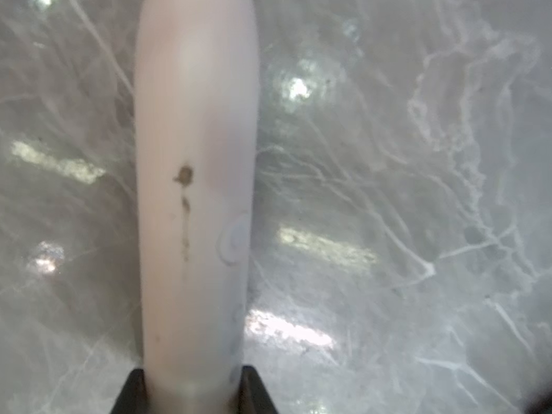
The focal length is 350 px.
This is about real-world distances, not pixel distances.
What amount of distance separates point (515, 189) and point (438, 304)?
0.035m

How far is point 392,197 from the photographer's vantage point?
3.86 inches

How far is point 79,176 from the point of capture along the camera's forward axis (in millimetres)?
76

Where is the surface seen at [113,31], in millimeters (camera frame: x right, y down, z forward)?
(-35, -35, 68)

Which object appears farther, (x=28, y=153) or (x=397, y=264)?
(x=397, y=264)

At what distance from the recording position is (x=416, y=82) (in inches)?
3.48

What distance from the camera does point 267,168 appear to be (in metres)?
0.087

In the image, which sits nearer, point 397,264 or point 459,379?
point 397,264

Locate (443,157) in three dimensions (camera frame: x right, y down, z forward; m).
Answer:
(0.039, -0.012, 0.097)

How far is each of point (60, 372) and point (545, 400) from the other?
0.497 ft

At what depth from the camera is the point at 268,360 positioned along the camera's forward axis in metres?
0.109

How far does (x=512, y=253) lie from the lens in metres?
0.113

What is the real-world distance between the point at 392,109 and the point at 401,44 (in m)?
0.013

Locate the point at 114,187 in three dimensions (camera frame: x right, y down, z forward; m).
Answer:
(-0.040, -0.004, 0.079)

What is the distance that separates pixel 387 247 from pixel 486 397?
64mm

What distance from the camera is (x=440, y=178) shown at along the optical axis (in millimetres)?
99

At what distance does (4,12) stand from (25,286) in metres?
0.063

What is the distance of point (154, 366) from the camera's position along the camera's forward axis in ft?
0.248

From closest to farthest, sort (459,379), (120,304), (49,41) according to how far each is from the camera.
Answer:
1. (49,41)
2. (120,304)
3. (459,379)

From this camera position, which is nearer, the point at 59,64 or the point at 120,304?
the point at 59,64

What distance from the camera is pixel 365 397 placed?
4.81 inches

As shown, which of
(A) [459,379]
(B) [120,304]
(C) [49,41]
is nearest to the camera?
(C) [49,41]

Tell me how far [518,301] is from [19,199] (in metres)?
0.138
